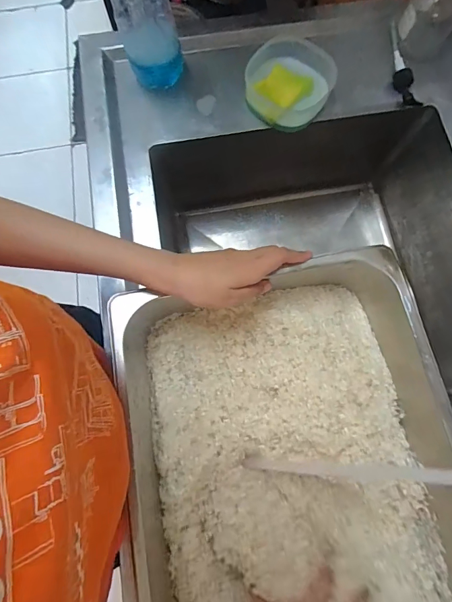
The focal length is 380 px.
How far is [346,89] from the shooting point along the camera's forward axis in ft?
1.976

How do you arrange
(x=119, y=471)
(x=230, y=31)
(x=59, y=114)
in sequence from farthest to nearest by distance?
(x=59, y=114) > (x=230, y=31) > (x=119, y=471)

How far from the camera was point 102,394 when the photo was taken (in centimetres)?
34.2

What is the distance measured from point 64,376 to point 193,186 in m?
0.568

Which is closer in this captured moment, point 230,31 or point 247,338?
point 247,338

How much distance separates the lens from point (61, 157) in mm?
1466

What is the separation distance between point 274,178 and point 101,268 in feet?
1.683

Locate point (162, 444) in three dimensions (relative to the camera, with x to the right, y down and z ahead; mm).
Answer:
(-71, 156, 454)

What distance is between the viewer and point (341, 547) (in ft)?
1.562

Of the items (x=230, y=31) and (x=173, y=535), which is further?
(x=230, y=31)

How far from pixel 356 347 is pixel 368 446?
0.107 meters

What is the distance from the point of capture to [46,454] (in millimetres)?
230

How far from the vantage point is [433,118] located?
0.615 meters

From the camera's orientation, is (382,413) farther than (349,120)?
No

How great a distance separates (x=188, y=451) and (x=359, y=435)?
0.623ft

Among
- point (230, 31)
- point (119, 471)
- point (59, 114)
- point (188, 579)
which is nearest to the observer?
point (119, 471)

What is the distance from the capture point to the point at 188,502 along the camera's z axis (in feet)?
1.457

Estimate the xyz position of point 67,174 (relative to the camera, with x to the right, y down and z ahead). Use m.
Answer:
(-0.658, -0.529, 1.507)

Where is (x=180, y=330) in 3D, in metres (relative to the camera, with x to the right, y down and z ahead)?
(-0.059, 0.035, 0.497)

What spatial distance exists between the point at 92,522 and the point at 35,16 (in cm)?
200.2

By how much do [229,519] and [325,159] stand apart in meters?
0.624

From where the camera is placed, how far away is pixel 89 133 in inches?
22.56

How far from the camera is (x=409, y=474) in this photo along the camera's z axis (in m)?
0.346
